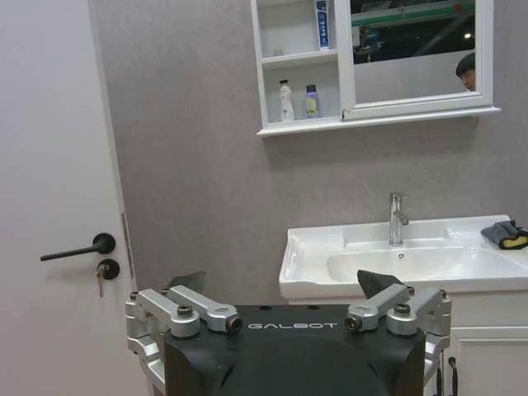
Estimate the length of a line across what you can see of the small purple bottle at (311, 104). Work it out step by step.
Real size ≈ 11.5 cm
Opposite edges: (310, 85), (312, 118)
Size in the image = sqrt((312 - 310)^2 + (118 - 85)^2) = 33 px
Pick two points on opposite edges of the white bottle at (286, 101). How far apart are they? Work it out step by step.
Real size ≈ 14.2 cm
Opposite edges: (285, 80), (288, 120)
Size in the image = sqrt((288 - 285)^2 + (120 - 80)^2) = 40 px
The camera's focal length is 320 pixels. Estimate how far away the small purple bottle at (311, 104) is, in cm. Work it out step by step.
Depth = focal length * real size / size in the image = 320 * 11.5 / 33 = 111.5 cm
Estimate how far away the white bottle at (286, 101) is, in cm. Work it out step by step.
Depth = focal length * real size / size in the image = 320 * 14.2 / 40 = 113.6 cm
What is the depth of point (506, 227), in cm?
105.0
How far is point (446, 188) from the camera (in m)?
1.193
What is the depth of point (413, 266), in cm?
111.4
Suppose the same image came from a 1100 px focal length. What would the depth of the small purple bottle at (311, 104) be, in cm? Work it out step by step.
Depth = focal length * real size / size in the image = 1100 * 11.5 / 33 = 383.3 cm
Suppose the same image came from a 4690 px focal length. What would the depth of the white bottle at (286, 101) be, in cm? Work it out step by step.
Depth = focal length * real size / size in the image = 4690 * 14.2 / 40 = 1665.0 cm
